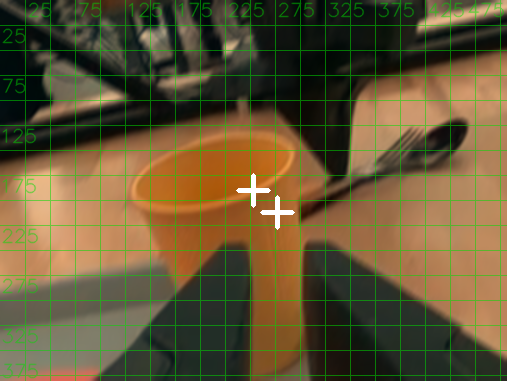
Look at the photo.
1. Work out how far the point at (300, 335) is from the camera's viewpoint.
The distance from the camera to the point at (300, 335) is 37.4 cm.
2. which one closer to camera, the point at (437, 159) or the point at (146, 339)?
Depth-wise, of the point at (437, 159) and the point at (146, 339), the nearer is the point at (146, 339).
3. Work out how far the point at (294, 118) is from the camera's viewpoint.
Measured from the camera, the point at (294, 118) is 51.9 cm away.
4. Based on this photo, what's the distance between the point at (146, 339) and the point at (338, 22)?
A straight line from the point at (146, 339) to the point at (338, 22) would be 42.0 cm long.
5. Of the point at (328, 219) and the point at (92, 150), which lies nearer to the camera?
Of the point at (92, 150) and the point at (328, 219), the one nearer the lens is the point at (328, 219).
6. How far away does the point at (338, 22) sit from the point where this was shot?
Looking through the camera, the point at (338, 22) is about 46.5 cm away.
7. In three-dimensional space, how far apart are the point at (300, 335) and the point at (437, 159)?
The point at (300, 335) and the point at (437, 159) are 23.5 cm apart.
